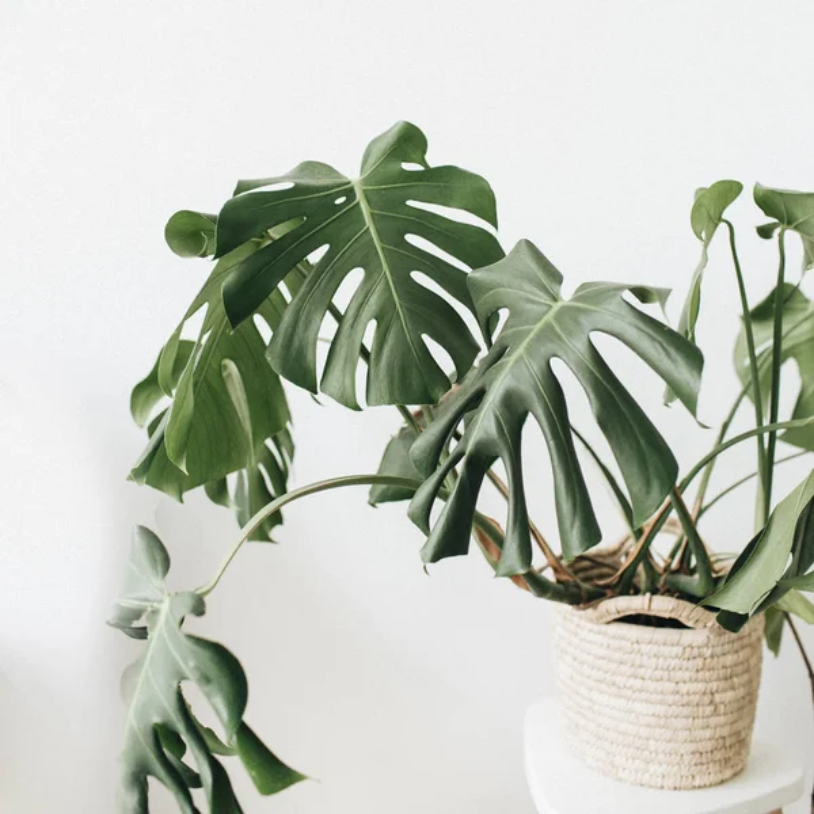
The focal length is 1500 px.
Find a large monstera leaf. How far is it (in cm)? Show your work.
Location: (546, 402)
Edges: (459, 554), (622, 285)
Size in the image = √((622 - 459)² + (554 - 285)²) = 315 px
True size ≈ 32.6 cm
Distance = focal length · true size / size in the image = 1500 · 32.6 / 315 = 155.2 cm
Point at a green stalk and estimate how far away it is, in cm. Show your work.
Location: (753, 372)
Edges: (726, 220), (764, 524)
Size in the image = √((764 - 726)² + (524 - 220)²) = 306 px
True size ≈ 36.4 cm
Distance = focal length · true size / size in the image = 1500 · 36.4 / 306 = 178.4 cm
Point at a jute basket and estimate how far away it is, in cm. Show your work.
Location: (657, 691)
Edges: (554, 639), (749, 734)
Size in the image = √((749 - 554)² + (734 - 639)²) = 217 px
True size ≈ 25.8 cm
Distance = focal length · true size / size in the image = 1500 · 25.8 / 217 = 178.3 cm
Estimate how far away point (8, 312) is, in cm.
225.7
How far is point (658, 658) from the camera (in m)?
1.755
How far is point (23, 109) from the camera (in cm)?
225.1
